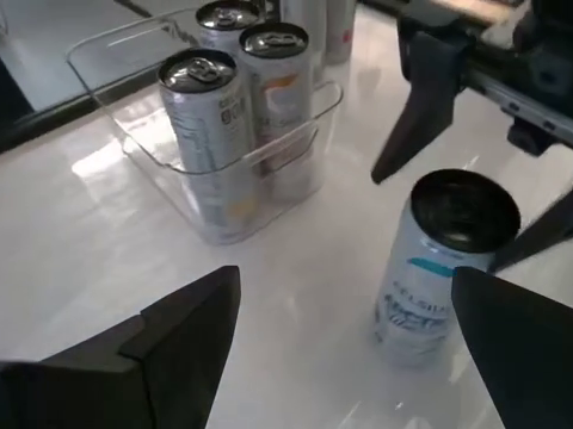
Please tell me the depth of the surface at column 461, row 48 as seen from the camera.
0.182 m
What distance is the surface at column 104, row 18 from the camera at?
2.786 m
What's the camera depth reading for the surface at column 516, row 397?
0.075 m
